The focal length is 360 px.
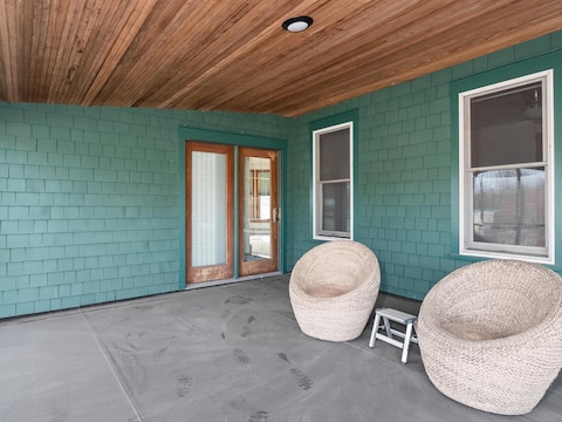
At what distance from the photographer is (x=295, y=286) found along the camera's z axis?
3.59 metres

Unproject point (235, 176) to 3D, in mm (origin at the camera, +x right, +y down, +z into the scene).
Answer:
(-742, -563, 5728)

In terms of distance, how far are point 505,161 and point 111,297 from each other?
490 cm

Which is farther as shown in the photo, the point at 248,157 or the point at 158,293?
the point at 248,157

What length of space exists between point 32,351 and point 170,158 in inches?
112

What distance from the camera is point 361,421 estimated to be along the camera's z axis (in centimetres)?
218

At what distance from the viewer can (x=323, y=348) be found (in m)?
3.20

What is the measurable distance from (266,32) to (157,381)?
2.81 meters

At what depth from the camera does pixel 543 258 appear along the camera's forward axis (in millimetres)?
3602

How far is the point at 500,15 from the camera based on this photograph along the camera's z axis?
292 cm

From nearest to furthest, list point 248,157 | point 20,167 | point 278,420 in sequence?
point 278,420
point 20,167
point 248,157

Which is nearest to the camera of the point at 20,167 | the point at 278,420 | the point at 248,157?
the point at 278,420

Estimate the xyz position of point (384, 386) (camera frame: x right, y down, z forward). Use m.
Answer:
(0.72, 1.23, 2.59)

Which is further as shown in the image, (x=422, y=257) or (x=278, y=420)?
(x=422, y=257)

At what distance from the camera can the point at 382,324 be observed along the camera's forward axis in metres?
3.85

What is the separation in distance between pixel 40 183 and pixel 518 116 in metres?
5.31

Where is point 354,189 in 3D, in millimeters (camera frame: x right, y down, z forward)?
(1063, -324, 5331)

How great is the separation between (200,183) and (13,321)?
9.49 feet

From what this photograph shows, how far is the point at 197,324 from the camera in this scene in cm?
380

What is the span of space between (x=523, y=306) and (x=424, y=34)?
2.33 m

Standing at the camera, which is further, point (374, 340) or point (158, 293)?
point (158, 293)

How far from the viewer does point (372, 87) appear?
4.76m

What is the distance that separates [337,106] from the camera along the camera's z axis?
5.55m
